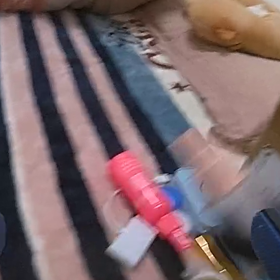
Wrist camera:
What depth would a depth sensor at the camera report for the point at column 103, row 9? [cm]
65.9 cm, roughly.
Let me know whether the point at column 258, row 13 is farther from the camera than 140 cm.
No.
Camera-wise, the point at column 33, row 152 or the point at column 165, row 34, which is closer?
The point at column 33, row 152, by the look of it.
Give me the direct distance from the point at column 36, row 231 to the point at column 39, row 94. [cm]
Somewhere around 20.1 cm.
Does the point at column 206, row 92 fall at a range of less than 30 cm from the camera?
No.
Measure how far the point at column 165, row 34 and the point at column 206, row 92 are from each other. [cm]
Best guess: 21.5 cm.
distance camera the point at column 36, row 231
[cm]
About 25.1 cm from the camera.
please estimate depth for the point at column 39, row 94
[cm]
Maybe 38.9 cm.
